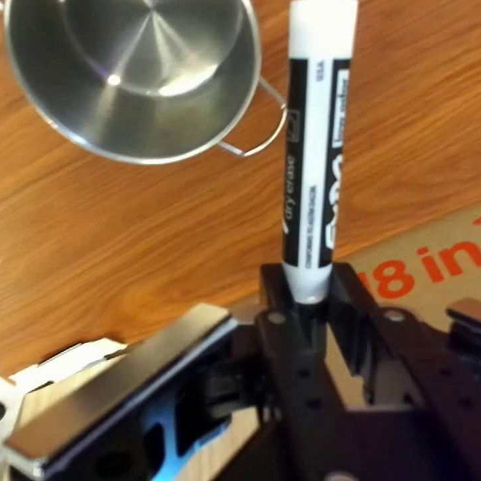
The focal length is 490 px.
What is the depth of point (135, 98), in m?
0.263
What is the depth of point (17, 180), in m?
0.300
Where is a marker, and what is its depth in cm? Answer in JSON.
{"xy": [303, 182], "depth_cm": 13.6}
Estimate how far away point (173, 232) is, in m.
0.327
